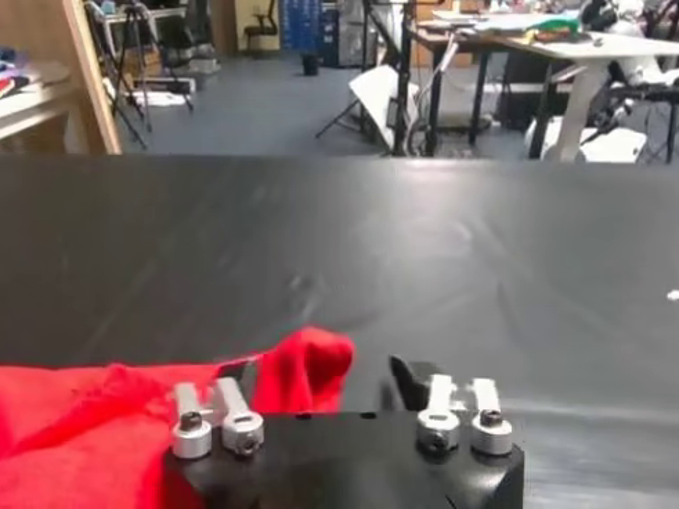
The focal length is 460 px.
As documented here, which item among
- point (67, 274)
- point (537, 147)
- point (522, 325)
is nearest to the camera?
point (522, 325)

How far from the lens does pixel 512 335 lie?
0.882ft

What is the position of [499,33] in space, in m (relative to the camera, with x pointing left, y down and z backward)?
(-0.541, -0.748, -1.593)

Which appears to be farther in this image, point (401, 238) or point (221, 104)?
point (221, 104)

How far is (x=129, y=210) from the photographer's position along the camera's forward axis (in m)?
0.407

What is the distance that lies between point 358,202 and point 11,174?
15.60 inches

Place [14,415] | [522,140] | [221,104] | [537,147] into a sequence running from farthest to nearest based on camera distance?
[221,104], [522,140], [537,147], [14,415]

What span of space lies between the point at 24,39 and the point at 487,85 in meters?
3.436

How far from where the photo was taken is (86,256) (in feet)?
1.113

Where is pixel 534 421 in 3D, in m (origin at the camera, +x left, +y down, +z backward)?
(-0.091, 0.078, -0.218)

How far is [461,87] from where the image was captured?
3.988m

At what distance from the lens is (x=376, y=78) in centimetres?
310.9

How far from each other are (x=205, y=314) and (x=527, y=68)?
3.798 m

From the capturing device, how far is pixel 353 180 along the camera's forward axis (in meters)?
0.466

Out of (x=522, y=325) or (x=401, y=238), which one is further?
(x=401, y=238)

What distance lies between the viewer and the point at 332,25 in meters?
5.880

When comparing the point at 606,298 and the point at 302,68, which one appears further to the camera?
the point at 302,68

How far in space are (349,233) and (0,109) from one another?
33.62 inches

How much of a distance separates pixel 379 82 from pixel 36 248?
304.8cm

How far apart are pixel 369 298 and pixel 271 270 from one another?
0.246 ft

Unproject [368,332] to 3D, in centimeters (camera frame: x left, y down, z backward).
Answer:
(-1.6, 4.6, -26.9)

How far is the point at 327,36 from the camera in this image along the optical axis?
5.991 m

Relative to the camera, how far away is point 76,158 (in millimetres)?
531
